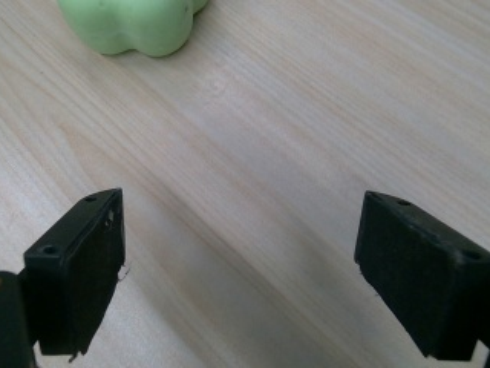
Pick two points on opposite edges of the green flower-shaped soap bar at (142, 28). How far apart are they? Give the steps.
Physical size ≈ 4.7 cm
Edge pixels: (72, 28), (190, 28)
Size in pixels = 190 − 72 = 118 px
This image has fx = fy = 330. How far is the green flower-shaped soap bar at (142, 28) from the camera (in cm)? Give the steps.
Depth = focal length × physical size / size in pixels = 330 × 4.7 / 118 = 13.1 cm
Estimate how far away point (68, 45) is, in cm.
15.4
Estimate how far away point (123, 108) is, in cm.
14.4
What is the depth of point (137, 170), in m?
0.137
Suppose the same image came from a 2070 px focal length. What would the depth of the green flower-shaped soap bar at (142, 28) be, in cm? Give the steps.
Depth = focal length × physical size / size in pixels = 2070 × 4.7 / 118 = 82.4 cm
